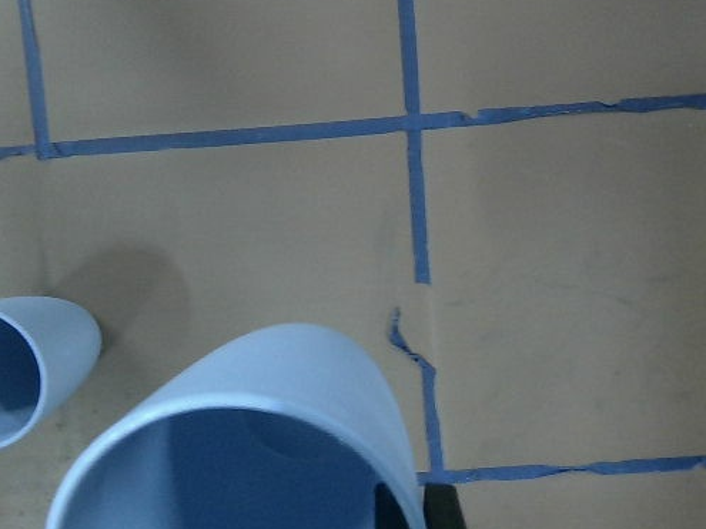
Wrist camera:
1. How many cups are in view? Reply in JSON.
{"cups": 2}
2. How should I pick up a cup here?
Pinch its rim gently.
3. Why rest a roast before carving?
So it keeps its juices.
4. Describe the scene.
Pale, smooth cups are seen from above over a plain brownish surface. Strips of blue tape mark lines across the surface, and some of the tape is torn or broken. Dark gripper tips show at the bottom edge, by the rim of the nearest cup.
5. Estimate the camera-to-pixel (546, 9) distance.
40.9 cm
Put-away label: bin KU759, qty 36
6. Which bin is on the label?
The label says bin KU759.
